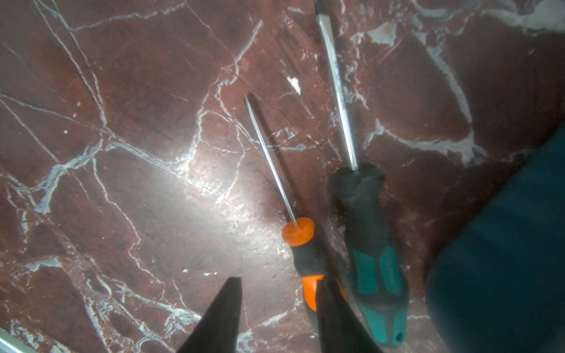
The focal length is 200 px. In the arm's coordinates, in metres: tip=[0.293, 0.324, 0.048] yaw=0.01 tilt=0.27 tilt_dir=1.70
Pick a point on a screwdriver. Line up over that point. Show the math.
Screwdriver: at (377, 280)
Where the gripper would land: (281, 245)
Gap right in the image ≈ 0.049 m
Gap up in the image ≈ 0.001 m
Image right, in the arm's axes = (cos(yaw), sin(yaw)) = (cos(0.01), sin(0.01)) = (1.000, 0.010)
Image up, in the arm's axes = (-sin(yaw), cos(yaw)) = (-0.010, 1.000)
Move = gap right × image right + gap up × image up = 0.049 × (1.000, 0.010) + 0.001 × (-0.010, 1.000) = (0.049, 0.001) m
Goal = tip + move = (0.293, 0.324) + (0.049, 0.001) = (0.342, 0.325) m
Length of the move = √(0.049² + 0.001²) = 0.049 m
Lined up before moving (within 0.02 m)? 0.049 ≥ 0.02, so no
